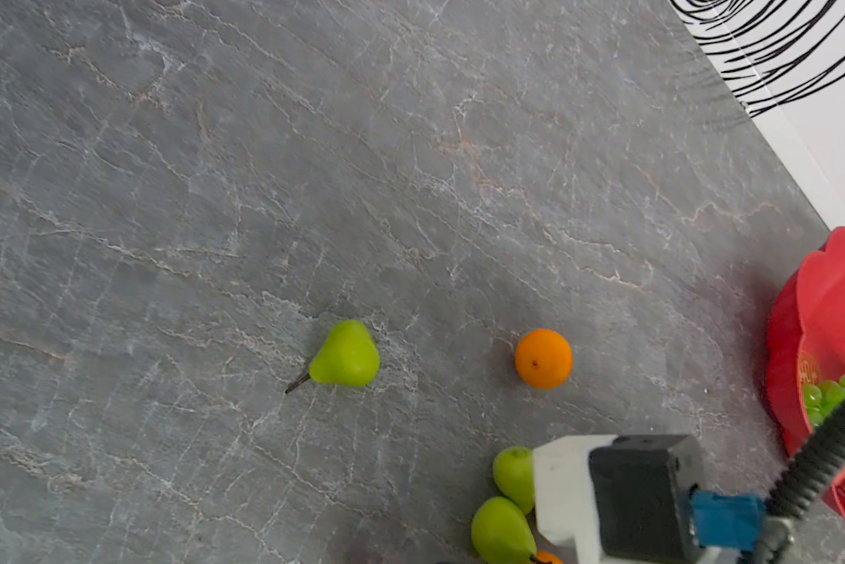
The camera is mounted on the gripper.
In the picture, if the small orange seen at x=541, y=357 slid a little to the left, would the sideways gap between the small orange seen at x=541, y=357 and the pear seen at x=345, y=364 widen? Answer in JSON. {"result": "no"}
Working leftmost-first in the camera view, which should be grasped before the other, the pear or the small orange seen at x=541, y=357? Answer in JSON. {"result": "the pear"}
